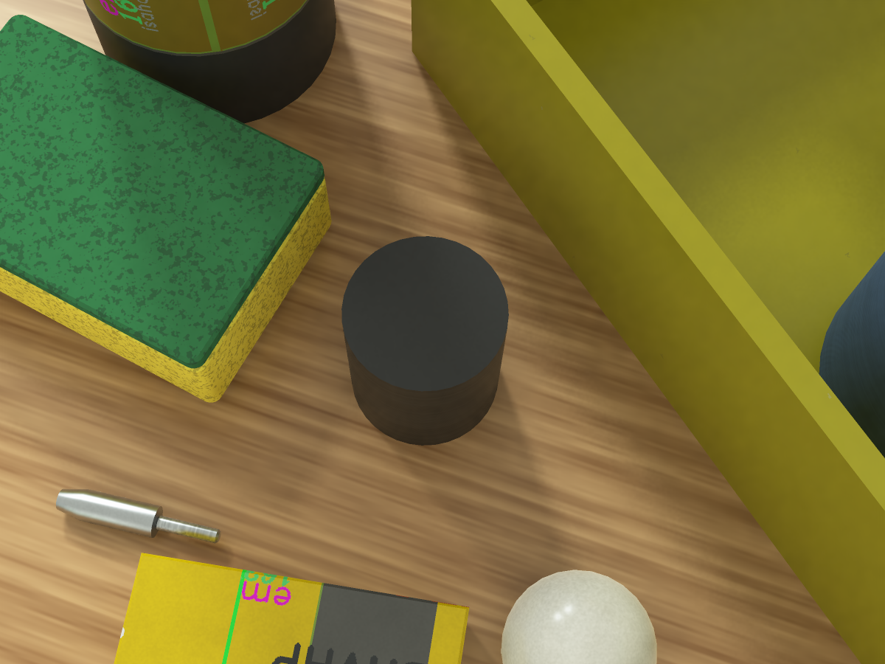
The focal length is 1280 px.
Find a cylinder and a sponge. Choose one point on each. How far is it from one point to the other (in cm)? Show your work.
Cylinder: at (425, 339), depth ≈ 32.7 cm
Sponge: at (145, 211), depth ≈ 35.3 cm
Difference in the image plane ≈ 8.5 cm
Depth difference = 35.3 − 32.7 = 2.6 cm
Distance = √(difference in the image plane² + depth difference²) = √(8.5² + 2.6²) = 8.9 cm
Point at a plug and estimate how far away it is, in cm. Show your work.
Pixel: (127, 515)
Edge pixels: (57, 498), (220, 536)
Span in the image = √((220 − 57)² + (536 − 498)²) = 167 px
Real span ≈ 4.7 cm
Depth = focal length × real span / span in the image = 1280 × 4.7 / 167 = 36.0 cm
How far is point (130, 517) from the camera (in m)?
0.351
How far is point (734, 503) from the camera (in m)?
0.363
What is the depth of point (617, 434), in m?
0.370
